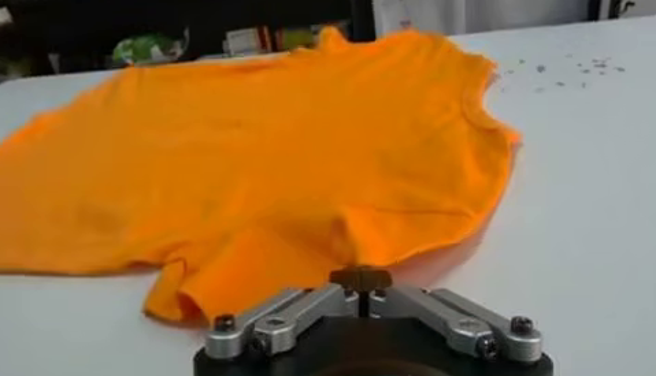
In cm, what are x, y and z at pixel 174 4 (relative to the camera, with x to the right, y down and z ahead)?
(-68.3, -81.8, 196.9)

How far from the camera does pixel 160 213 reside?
1.095ft

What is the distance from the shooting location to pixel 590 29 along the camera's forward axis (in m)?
0.528

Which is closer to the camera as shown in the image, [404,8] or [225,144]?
[225,144]

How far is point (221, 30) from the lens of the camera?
6.520 feet

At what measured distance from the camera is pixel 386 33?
1.518m

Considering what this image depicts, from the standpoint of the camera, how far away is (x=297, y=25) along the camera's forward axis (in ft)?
6.224

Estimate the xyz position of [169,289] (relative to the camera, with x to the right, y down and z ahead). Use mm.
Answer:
(-90, 57, 258)

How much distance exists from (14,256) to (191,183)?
131 millimetres

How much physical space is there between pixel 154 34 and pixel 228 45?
34.9 centimetres

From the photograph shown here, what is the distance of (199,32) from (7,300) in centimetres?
193.3

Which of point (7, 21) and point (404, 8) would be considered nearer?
point (404, 8)

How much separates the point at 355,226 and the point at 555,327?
0.113 m

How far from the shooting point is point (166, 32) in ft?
6.728

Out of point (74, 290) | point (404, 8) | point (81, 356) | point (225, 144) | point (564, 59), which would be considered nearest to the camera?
point (81, 356)

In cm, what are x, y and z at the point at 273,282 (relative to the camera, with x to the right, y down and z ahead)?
(-3.2, 5.5, 26.5)

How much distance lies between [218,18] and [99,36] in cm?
64.3

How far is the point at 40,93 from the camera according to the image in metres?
0.697

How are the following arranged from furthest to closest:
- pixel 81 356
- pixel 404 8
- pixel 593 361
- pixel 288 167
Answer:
pixel 404 8 → pixel 288 167 → pixel 81 356 → pixel 593 361

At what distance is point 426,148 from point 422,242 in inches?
4.61

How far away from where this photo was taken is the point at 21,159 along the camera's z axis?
0.469 metres

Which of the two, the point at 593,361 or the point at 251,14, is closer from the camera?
the point at 593,361

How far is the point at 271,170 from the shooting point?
0.361 meters
